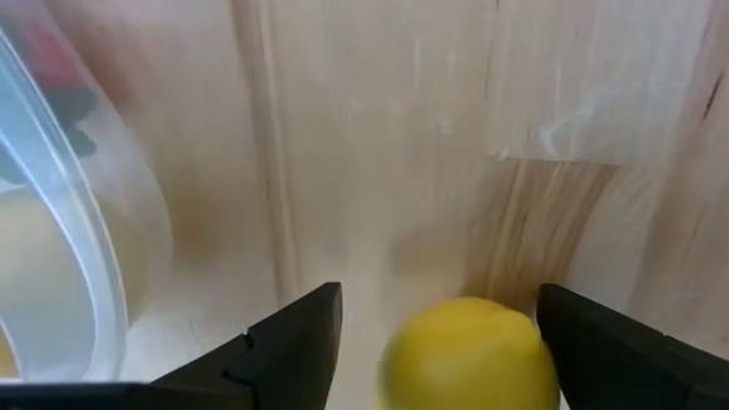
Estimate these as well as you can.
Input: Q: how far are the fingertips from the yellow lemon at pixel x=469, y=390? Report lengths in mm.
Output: Estimated at 25mm.
